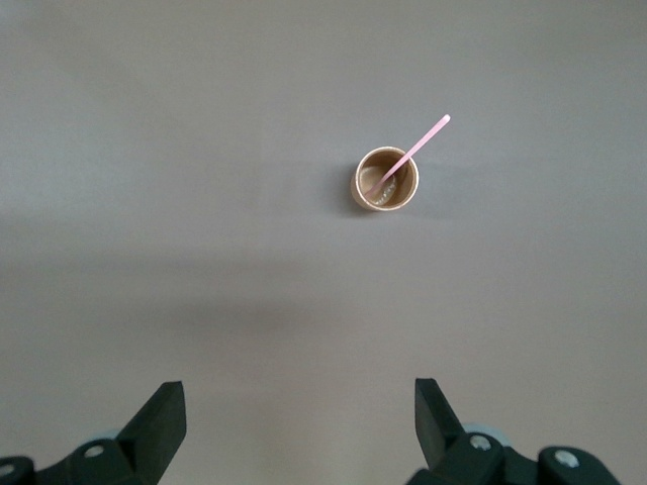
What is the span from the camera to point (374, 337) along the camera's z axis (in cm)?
64.5

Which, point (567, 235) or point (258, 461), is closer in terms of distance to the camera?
point (567, 235)

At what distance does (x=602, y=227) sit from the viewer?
0.623 meters

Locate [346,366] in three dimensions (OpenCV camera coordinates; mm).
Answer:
(34, 203, 650)

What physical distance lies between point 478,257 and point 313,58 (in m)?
0.408

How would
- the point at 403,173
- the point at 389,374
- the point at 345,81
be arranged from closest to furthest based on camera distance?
the point at 403,173
the point at 345,81
the point at 389,374

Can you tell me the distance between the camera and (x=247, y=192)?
0.625 metres

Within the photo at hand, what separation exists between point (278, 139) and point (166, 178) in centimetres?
19.0

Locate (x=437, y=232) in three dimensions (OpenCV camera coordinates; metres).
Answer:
(0.178, -0.018, 0.627)

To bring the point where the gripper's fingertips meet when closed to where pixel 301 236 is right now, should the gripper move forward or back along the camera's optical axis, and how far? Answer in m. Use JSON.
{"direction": "forward", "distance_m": 0.467}

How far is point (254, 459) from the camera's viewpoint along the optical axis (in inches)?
26.30

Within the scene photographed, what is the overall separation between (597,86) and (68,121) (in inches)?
32.84

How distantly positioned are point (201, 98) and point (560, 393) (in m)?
0.760

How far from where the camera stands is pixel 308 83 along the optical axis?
60.7cm

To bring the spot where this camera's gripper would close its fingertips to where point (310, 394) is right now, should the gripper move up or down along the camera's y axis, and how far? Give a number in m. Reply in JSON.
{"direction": "down", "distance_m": 0.193}

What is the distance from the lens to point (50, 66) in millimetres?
608

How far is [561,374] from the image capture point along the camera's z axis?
647mm

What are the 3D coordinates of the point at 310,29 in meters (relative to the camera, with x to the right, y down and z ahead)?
(-0.023, -0.330, 0.599)

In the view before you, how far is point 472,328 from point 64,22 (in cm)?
80.8

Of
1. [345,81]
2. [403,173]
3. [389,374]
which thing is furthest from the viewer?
[389,374]

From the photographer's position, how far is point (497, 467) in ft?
0.313

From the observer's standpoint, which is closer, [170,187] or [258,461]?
[170,187]

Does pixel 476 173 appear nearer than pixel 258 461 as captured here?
Yes

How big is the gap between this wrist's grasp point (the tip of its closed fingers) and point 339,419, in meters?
0.551

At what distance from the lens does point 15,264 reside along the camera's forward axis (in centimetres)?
64.0

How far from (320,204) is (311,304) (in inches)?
6.44

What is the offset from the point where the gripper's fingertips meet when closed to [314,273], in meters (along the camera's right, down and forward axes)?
(-0.007, -0.012, 0.472)
